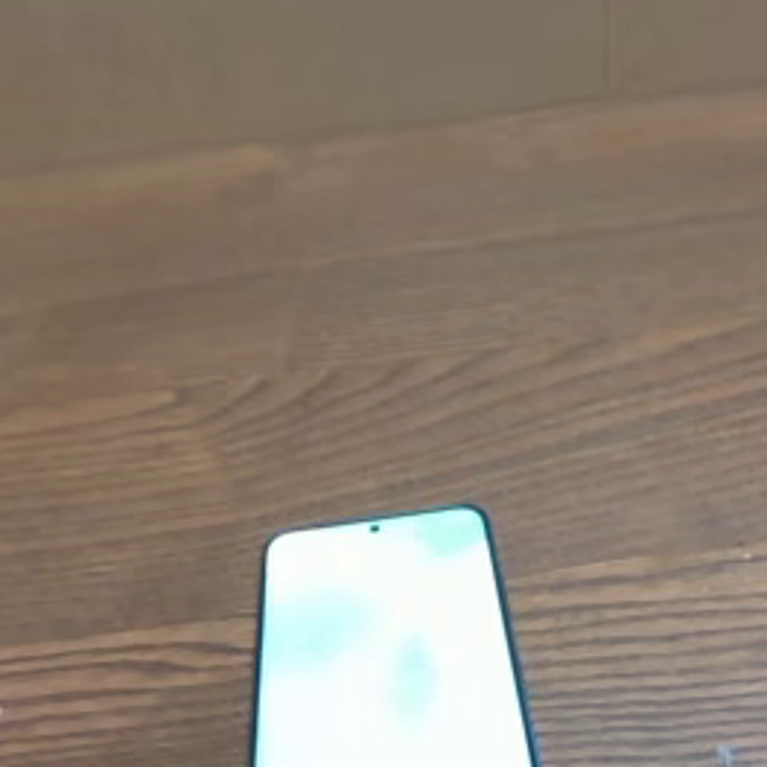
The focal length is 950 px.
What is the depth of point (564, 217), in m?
0.498
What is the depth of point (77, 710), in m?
0.276
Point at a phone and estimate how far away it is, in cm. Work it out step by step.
Position in the image: (392, 680)
Edge pixels: (261, 637), (511, 637)
Apparent size = 511 − 261 = 250 px
Physical size ≈ 7.6 cm
Depth = focal length × physical size / apparent size = 950 × 7.6 / 250 = 28.9 cm
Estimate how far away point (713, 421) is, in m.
0.354
